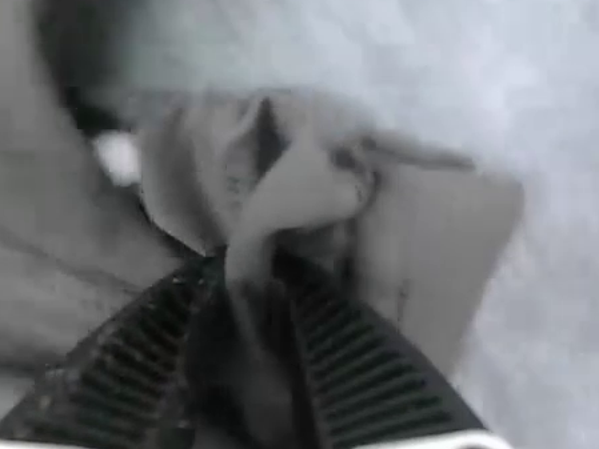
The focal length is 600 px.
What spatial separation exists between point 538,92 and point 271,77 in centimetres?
5.2

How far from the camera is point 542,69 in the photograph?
11.5 cm

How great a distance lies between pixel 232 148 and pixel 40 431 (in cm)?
5.6

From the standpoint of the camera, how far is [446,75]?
116 mm

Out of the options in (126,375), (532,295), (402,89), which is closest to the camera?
(126,375)

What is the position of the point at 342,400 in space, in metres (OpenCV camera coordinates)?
(0.006, 0.026, 0.093)

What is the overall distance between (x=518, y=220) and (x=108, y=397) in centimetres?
8.7

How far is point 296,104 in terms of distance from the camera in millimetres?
113

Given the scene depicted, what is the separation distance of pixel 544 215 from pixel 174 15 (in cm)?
8.5

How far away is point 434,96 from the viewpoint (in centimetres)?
11.7

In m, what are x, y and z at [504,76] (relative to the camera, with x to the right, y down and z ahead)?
(0.039, -0.028, 0.116)

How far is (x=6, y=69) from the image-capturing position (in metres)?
0.105

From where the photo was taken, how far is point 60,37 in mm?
107

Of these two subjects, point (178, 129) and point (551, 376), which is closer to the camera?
point (178, 129)

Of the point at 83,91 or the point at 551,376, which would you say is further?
the point at 551,376

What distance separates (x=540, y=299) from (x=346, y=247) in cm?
4.7

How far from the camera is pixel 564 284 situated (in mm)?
136

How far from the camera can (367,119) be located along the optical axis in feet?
0.390

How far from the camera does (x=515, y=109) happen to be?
11.9 cm

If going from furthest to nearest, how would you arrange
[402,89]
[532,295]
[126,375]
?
[532,295] > [402,89] > [126,375]

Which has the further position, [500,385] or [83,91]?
[500,385]

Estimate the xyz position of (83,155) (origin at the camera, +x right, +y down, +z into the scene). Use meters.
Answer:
(-0.041, -0.013, 0.115)

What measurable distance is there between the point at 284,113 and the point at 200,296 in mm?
38
